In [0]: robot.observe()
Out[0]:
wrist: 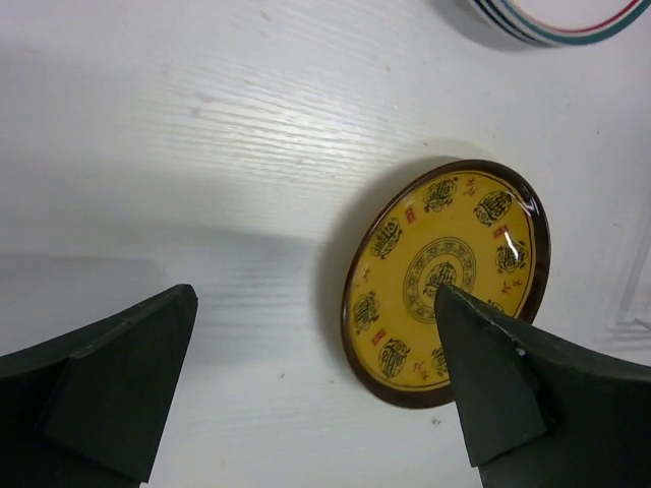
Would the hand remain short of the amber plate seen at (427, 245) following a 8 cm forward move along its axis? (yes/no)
No

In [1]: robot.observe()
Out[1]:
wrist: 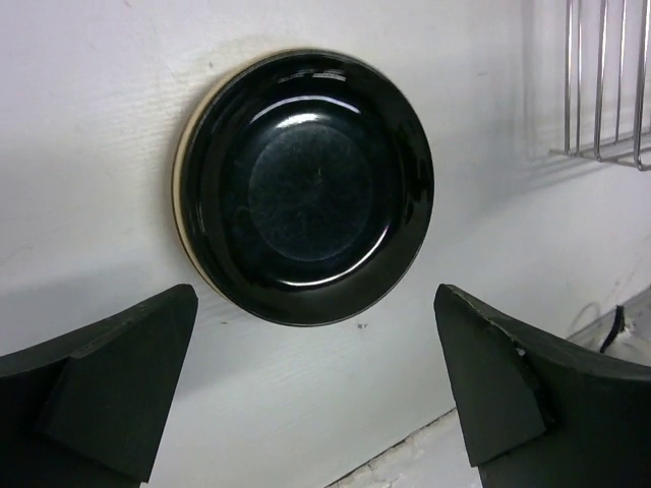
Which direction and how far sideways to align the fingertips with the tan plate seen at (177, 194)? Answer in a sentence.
I need to move sideways to line up with the tan plate seen at (177, 194), and the move is 6.5 cm to the left.

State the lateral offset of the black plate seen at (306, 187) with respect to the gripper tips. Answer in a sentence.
Compared with the fingertips, the black plate seen at (306, 187) sits off to the side by 0.6 cm to the left.

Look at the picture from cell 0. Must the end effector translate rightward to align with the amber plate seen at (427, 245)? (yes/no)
Yes

